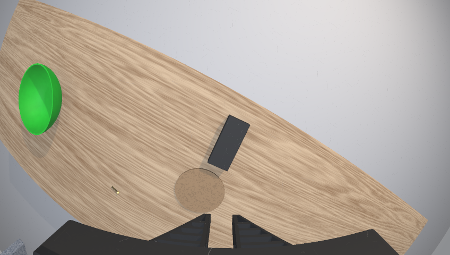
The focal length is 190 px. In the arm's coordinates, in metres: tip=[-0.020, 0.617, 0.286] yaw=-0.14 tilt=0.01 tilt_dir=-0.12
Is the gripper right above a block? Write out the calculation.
Block: pixel (228, 143)
Where the gripper would land: (222, 140)
Error right in the picture ≈ 0.011 m
Error up in the picture ≈ -0.006 m
Picture right, in the arm's axes = (cos(yaw), sin(yaw)) = (cos(-0.14), sin(-0.14)) = (0.990, -0.140)
Picture up, in the arm's axes = (-sin(yaw), cos(yaw)) = (0.140, 0.990)
Move = error right × picture right + error up × picture up = 0.011 × (0.990, -0.140) + (-0.006) × (0.140, 0.990) = (0.010, -0.007) m
Target = tip + move = (-0.020, 0.617) + (0.010, -0.007) = (-0.010, 0.610) m
Distance to move = √(0.010² + (-0.007)²) = 0.012 m
Lined up (within 0.02 m)? 0.012 < 0.02, so yes
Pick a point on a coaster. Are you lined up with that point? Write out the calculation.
Coaster: pixel (199, 190)
Where the gripper would land: (222, 140)
Error right in the picture ≈ -0.042 m
Error up in the picture ≈ -0.108 m
Picture right, in the arm's axes = (cos(yaw), sin(yaw)) = (cos(-0.14), sin(-0.14)) = (0.990, -0.140)
Picture up, in the arm's axes = (-sin(yaw), cos(yaw)) = (0.140, 0.990)
Move = error right × picture right + error up × picture up = -0.042 × (0.990, -0.140) + (-0.108) × (0.140, 0.990) = (-0.057, -0.101) m
Target = tip + move = (-0.020, 0.617) + (-0.057, -0.101) = (-0.077, 0.516) m
Distance to move = √((-0.057)² + (-0.101)²) = 0.116 m
Lined up (within 0.02 m)? 0.116 ≥ 0.02, so no
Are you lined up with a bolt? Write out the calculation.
Bolt: pixel (115, 190)
Where the gripper would land: (222, 140)
Error right in the picture ≈ -0.233 m
Error up in the picture ≈ -0.129 m
Picture right, in the arm's axes = (cos(yaw), sin(yaw)) = (cos(-0.14), sin(-0.14)) = (0.990, -0.140)
Picture up, in the arm's axes = (-sin(yaw), cos(yaw)) = (0.140, 0.990)
Move = error right × picture right + error up × picture up = -0.233 × (0.990, -0.140) + (-0.129) × (0.140, 0.990) = (-0.249, -0.095) m
Target = tip + move = (-0.020, 0.617) + (-0.249, -0.095) = (-0.269, 0.522) m
Distance to move = √((-0.249)² + (-0.095)²) = 0.267 m
Lined up (within 0.02 m)? 0.267 ≥ 0.02, so no
